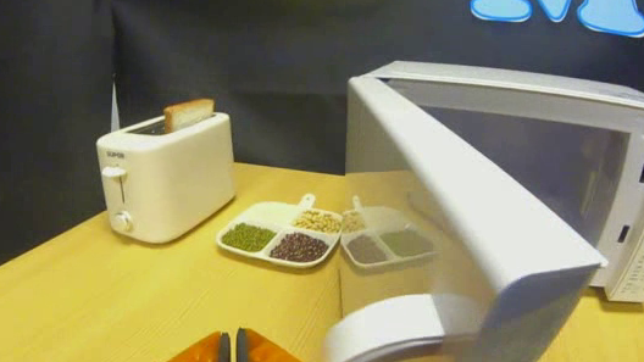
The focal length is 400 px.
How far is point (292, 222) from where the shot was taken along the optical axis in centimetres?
58.5

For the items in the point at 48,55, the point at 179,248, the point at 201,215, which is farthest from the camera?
the point at 48,55

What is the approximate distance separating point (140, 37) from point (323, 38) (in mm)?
454

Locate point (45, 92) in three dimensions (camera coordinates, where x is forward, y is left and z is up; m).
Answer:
(0.690, 0.583, 0.225)

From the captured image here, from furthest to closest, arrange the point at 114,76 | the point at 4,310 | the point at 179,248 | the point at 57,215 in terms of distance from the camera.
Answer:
the point at 114,76 > the point at 57,215 > the point at 179,248 > the point at 4,310

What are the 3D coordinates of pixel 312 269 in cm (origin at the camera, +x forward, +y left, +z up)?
(47.6, 0.8, -12.4)

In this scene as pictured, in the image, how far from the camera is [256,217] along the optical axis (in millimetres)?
595

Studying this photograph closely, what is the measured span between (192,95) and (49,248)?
1.764 ft

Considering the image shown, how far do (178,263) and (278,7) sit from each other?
0.607 meters

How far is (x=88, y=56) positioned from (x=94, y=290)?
0.679 meters

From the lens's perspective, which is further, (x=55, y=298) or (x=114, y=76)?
(x=114, y=76)

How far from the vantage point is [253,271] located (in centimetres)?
47.1

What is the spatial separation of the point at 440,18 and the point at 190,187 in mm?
566

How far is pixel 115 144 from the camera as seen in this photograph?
0.457 meters

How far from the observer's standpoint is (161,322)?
1.197ft

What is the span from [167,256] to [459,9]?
691mm

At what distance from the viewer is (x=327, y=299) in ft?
1.369

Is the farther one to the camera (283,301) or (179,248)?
(179,248)

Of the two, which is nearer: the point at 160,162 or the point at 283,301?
the point at 283,301

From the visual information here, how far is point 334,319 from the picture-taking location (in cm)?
38.5

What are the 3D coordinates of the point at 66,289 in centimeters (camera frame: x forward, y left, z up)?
(39.9, 30.5, -15.7)

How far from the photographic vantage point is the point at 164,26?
2.702 feet

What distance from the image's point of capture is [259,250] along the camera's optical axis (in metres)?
0.505
